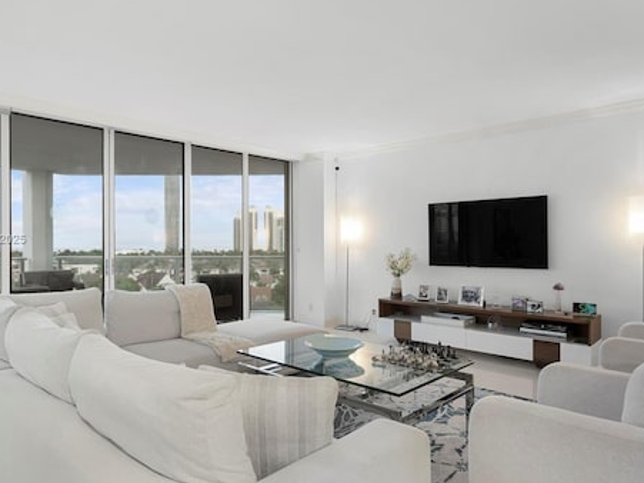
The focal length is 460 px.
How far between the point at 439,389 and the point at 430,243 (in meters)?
2.75

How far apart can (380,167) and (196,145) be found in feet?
7.95

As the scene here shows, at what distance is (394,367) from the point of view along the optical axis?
2.98m

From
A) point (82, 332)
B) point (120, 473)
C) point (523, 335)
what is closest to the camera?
point (120, 473)

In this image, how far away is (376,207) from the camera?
6.26 m

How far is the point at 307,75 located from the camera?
3516 millimetres

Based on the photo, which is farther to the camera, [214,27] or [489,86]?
[489,86]

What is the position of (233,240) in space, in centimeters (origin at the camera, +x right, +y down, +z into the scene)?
(-119, -1, 607)

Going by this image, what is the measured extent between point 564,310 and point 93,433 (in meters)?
4.54

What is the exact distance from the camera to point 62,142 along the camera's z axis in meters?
4.55

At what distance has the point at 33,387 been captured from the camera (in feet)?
5.84

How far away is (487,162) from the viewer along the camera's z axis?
5.25m

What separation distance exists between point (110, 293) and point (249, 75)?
204 cm

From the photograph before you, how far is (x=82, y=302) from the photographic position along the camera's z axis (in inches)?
130

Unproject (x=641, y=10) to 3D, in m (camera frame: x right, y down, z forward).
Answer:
(1.78, -1.29, 2.64)

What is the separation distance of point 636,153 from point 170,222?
4.83 meters

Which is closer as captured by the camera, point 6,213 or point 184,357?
point 184,357

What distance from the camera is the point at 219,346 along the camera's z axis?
3.40 metres

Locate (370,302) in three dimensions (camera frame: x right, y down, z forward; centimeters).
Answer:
(65, 83, 628)

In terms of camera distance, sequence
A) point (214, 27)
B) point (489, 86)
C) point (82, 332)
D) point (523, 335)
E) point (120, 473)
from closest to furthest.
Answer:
point (120, 473), point (82, 332), point (214, 27), point (489, 86), point (523, 335)

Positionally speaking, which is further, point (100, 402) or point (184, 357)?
point (184, 357)

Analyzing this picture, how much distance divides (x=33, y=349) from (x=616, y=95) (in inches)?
184

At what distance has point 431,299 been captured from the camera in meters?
5.56
